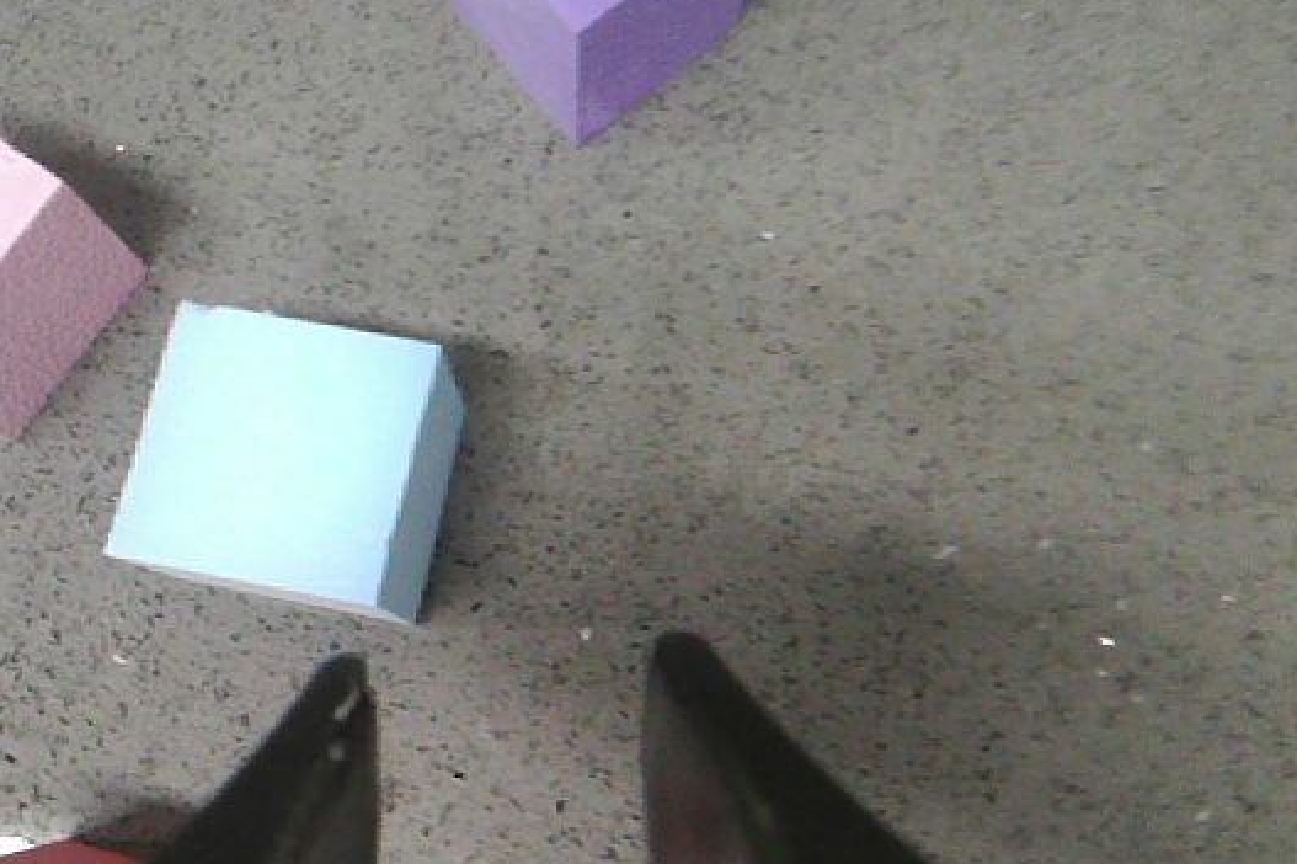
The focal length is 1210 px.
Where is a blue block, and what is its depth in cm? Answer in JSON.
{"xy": [289, 478], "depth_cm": 26.3}
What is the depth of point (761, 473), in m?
0.318
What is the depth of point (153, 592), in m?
0.319
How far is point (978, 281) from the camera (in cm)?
32.8
